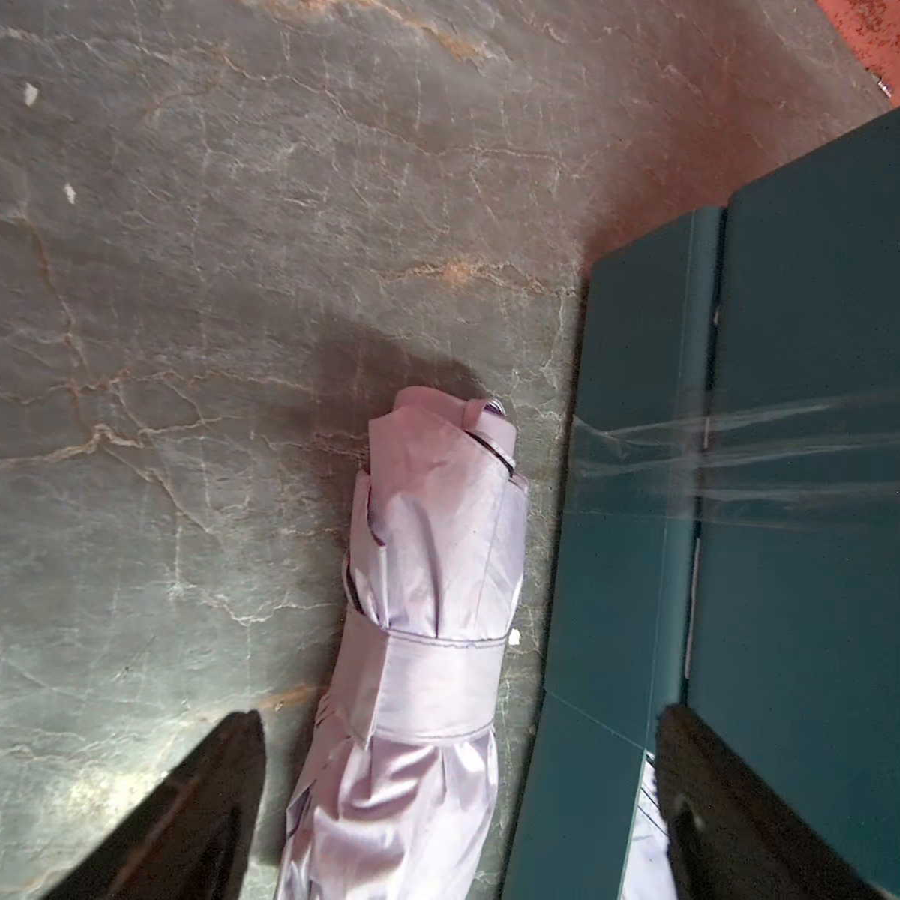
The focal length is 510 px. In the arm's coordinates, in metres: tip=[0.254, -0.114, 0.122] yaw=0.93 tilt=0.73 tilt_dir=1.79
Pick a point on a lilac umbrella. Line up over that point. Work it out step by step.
Lilac umbrella: at (395, 795)
Spot straight below the gripper: (308, 606)
Offset right in the picture ≈ 0.012 m
Offset up in the picture ≈ -0.041 m
Picture right, in the arm's axes = (cos(yaw), sin(yaw)) = (cos(0.93), sin(0.93)) = (0.598, 0.802)
Picture up, in the arm's axes = (-sin(yaw), cos(yaw)) = (-0.802, 0.598)
Move = offset right × picture right + offset up × picture up = 0.012 × (0.598, 0.802) + (-0.041) × (-0.802, 0.598) = (0.040, -0.015) m
Target = tip + move = (0.254, -0.114) + (0.040, -0.015) = (0.294, -0.129) m
Distance to move = √(0.040² + (-0.015)²) = 0.043 m
Lined up before the move (within 0.02 m)? 0.043 ≥ 0.02, so no
